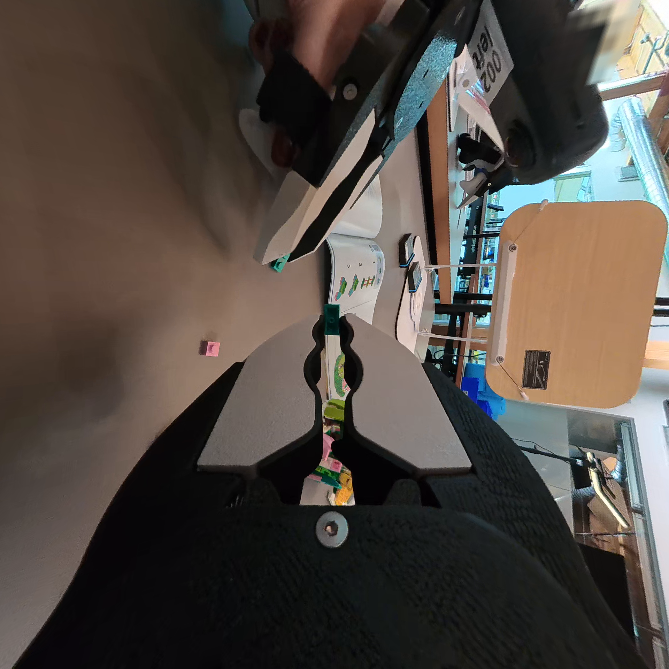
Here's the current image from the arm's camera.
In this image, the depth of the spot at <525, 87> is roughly 12.1 centimetres.
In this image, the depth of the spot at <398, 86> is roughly 12.2 centimetres.
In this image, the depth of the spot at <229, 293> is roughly 16.7 centimetres.
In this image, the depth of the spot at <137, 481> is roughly 6.1 centimetres.
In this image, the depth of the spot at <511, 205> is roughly 421.0 centimetres.
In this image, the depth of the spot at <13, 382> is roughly 9.2 centimetres.
